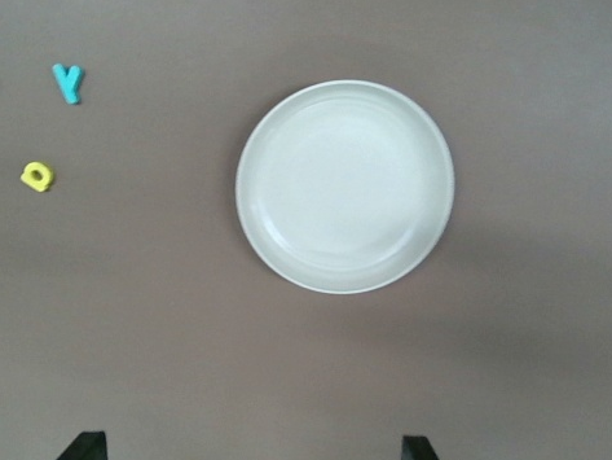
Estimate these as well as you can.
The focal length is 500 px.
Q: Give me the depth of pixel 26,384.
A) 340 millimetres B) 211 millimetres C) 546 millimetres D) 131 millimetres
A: C
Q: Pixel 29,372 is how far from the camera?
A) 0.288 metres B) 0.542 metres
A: B
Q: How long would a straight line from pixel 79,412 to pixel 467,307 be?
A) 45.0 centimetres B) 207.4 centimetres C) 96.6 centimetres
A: A
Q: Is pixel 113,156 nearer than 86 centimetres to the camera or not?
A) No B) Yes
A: B
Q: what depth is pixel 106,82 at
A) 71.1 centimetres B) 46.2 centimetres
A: B
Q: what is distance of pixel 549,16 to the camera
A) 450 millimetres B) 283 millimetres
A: A
